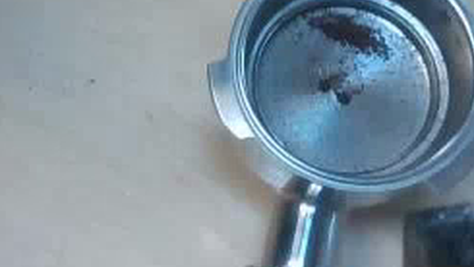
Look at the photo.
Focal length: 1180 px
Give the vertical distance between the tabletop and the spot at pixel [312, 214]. Around 3.6 centimeters
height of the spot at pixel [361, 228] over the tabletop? Around 0.0 centimeters
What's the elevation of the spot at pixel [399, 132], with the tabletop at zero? Around 4.7 centimeters
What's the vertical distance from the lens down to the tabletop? Around 31.8 centimeters
